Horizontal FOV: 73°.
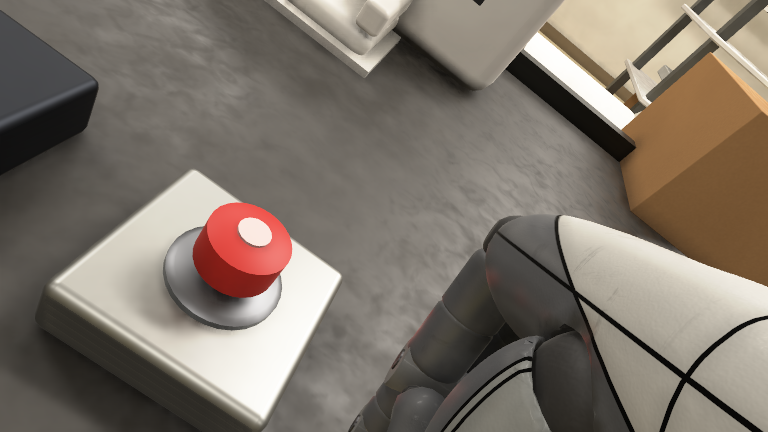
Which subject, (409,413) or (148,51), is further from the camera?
(148,51)

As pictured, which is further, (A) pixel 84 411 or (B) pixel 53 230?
(B) pixel 53 230

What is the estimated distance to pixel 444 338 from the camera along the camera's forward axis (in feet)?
0.477

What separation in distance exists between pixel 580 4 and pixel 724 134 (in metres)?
5.532

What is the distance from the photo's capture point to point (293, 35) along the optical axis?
2.379ft

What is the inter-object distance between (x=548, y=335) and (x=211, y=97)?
1.680 feet

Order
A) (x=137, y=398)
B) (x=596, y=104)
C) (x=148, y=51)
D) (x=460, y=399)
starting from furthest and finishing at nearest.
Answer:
(x=596, y=104) > (x=148, y=51) > (x=137, y=398) > (x=460, y=399)

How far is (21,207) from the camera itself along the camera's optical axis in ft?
1.157

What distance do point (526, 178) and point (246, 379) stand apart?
2.159 ft

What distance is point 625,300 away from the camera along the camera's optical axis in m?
0.078

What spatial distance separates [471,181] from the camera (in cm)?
75.0

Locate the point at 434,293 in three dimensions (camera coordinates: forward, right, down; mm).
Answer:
(543, 52, 80)

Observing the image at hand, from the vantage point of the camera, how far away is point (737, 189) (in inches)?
38.65

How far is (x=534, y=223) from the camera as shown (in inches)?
4.77

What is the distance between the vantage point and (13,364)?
0.293 m

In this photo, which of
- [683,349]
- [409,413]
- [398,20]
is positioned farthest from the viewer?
[398,20]

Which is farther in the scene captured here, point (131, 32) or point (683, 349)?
point (131, 32)

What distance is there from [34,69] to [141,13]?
23.3 cm

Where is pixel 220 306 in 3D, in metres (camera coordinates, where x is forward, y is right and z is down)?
(0.328, -0.103, 0.057)

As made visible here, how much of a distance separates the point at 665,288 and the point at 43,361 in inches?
13.24

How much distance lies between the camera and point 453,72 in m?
0.932

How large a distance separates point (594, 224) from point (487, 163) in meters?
0.721

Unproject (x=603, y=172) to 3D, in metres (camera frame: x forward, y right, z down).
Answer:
(1.125, 0.471, -0.093)
